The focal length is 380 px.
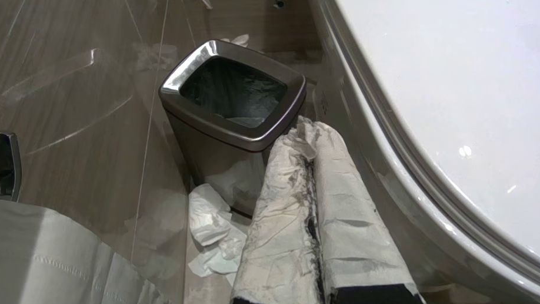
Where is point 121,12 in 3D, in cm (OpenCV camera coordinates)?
(-21.6, -20.2, 55.6)

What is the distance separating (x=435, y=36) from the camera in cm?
47.3

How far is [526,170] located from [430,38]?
0.196 meters

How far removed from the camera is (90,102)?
17.39 inches

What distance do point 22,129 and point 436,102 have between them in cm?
40.3

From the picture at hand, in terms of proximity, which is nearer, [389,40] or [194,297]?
[389,40]

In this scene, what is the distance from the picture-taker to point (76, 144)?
1.315 ft

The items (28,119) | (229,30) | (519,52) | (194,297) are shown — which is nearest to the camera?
(28,119)

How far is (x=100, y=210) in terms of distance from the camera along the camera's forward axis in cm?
44.1

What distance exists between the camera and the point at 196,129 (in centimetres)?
64.5

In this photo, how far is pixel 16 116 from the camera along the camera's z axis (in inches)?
12.30

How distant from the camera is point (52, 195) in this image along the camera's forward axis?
0.352 m

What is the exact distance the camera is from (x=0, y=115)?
0.294 metres

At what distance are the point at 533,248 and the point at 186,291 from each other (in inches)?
23.19

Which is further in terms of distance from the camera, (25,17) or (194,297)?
(194,297)

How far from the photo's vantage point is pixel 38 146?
33.9 cm

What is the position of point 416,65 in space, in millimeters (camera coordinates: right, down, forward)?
(171, -101, 449)

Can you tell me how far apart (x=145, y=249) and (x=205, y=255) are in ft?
0.696

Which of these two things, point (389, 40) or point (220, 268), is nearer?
point (389, 40)

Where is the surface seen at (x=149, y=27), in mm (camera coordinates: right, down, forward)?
(-218, -224, 692)

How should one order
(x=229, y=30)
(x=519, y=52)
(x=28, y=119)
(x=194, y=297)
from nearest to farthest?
(x=28, y=119), (x=519, y=52), (x=194, y=297), (x=229, y=30)

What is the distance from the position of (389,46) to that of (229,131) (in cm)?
26.6

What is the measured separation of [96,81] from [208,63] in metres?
0.284
